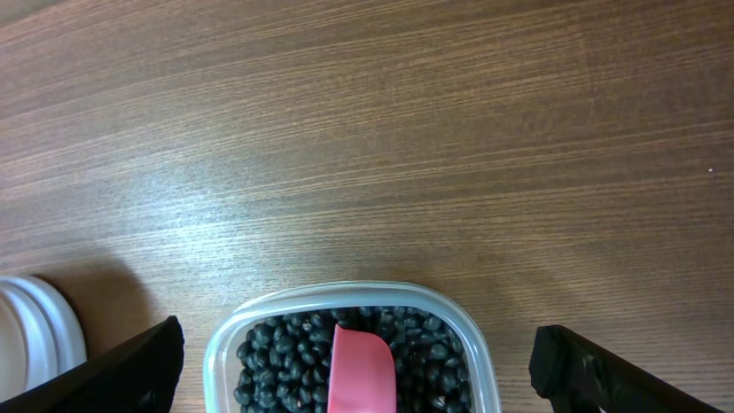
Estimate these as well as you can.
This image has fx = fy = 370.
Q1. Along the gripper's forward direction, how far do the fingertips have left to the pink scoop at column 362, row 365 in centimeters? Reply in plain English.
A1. The pink scoop at column 362, row 365 is 7.0 cm ahead.

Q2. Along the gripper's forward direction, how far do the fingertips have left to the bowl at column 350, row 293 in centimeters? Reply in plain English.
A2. The bowl at column 350, row 293 is 8.8 cm ahead.

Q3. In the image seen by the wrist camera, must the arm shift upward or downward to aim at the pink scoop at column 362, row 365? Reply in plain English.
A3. Shift down, then it points at the pink scoop at column 362, row 365.

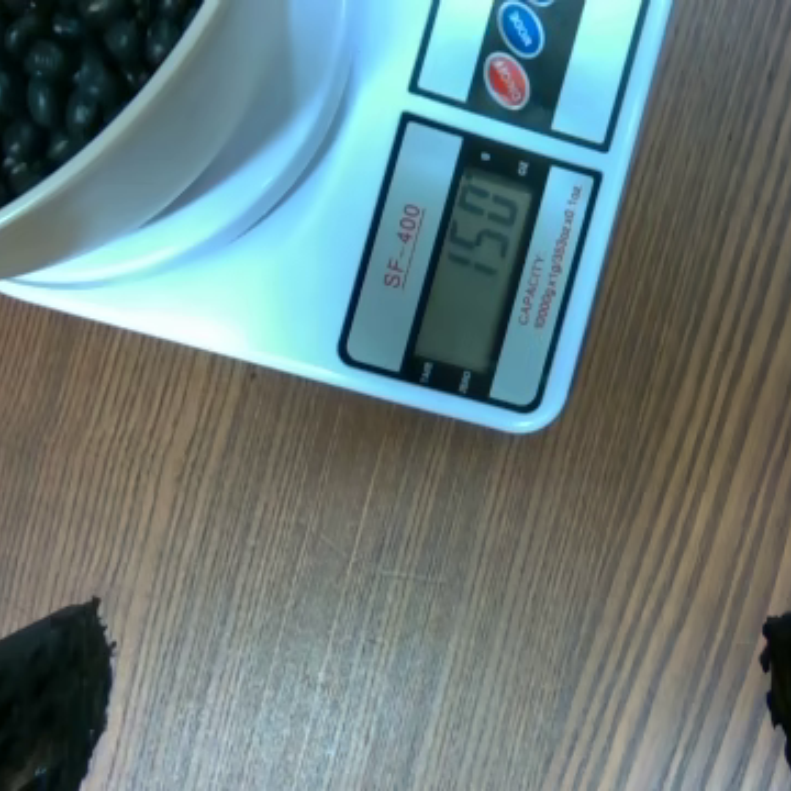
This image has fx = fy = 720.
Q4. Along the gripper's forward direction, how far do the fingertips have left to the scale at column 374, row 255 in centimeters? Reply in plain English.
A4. The scale at column 374, row 255 is 11.2 cm ahead.

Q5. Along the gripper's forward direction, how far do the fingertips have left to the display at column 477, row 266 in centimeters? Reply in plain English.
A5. The display at column 477, row 266 is 11.3 cm ahead.

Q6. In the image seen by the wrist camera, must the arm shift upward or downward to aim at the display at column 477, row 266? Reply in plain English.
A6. Shift up, then it points at the display at column 477, row 266.

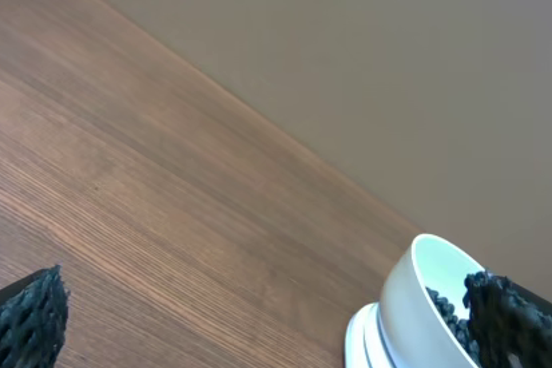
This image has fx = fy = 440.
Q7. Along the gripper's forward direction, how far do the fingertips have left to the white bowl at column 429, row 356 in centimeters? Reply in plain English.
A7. The white bowl at column 429, row 356 is 12.7 cm ahead.

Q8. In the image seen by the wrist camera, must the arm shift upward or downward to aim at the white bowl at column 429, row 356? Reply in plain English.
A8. Shift down, then it points at the white bowl at column 429, row 356.

